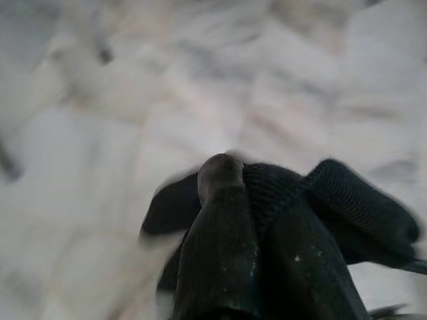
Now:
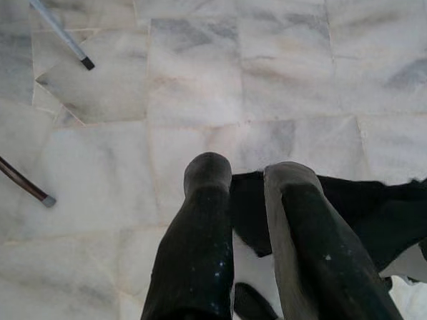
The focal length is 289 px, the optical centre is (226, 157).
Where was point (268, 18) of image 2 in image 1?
[285, 77]
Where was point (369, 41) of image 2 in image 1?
[365, 128]
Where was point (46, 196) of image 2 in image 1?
[12, 166]
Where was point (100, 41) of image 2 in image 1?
[126, 41]
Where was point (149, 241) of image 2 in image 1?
[102, 248]
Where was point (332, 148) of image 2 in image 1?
hidden
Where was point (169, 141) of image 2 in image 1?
[158, 155]
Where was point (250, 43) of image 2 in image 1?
[262, 93]
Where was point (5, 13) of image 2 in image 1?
out of view
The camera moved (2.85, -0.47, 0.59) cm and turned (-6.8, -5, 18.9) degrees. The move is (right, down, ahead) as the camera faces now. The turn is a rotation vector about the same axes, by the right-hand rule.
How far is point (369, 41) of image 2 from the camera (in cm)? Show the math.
In image 1: (365, 128)
Lens distortion: small
Without the rotation = (365, 128) rotated by (6.8, 5, -18.9) degrees = (377, 40)
Parallax in x = 377 - 369 = 8 px, too small to triangulate
Depth by eye ≈ 87.0 cm
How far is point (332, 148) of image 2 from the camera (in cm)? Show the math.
In image 1: hidden, so can't triangulate
Depth by eye ≈ 76.9 cm
